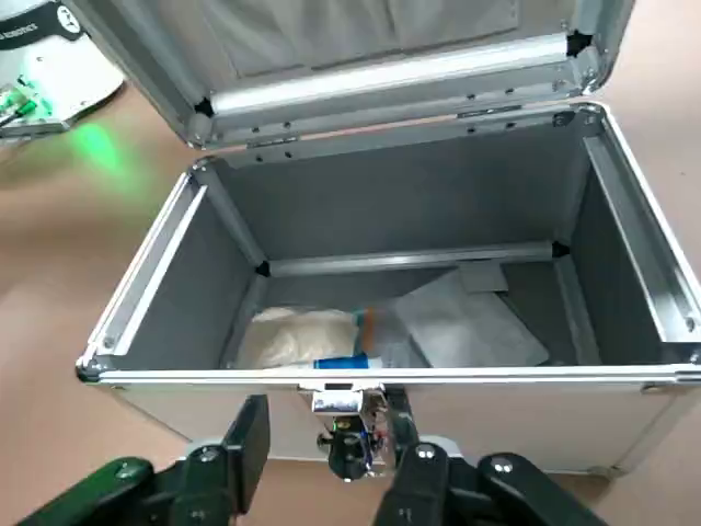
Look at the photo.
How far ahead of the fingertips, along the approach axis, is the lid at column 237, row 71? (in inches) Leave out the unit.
5.1

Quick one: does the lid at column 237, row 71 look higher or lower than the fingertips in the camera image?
higher

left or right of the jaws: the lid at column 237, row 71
left

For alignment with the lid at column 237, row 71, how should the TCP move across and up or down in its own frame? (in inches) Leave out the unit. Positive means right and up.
(-2.5, 6.4)

